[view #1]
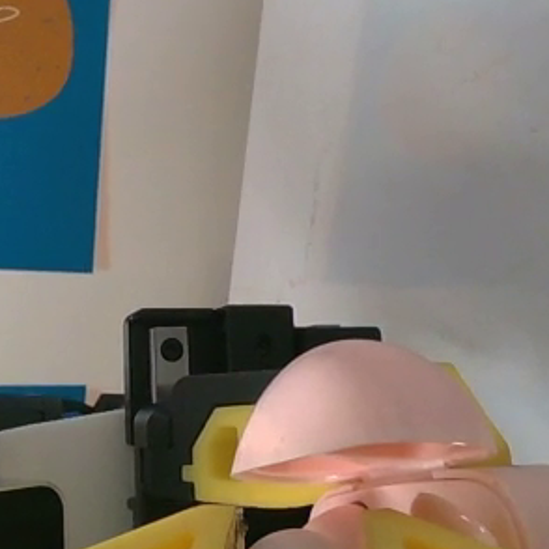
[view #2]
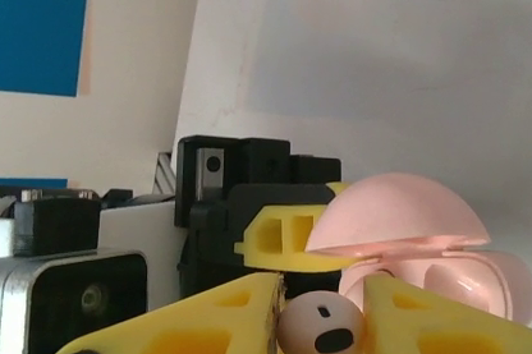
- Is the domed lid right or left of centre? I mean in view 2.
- right
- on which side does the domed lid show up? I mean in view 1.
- right
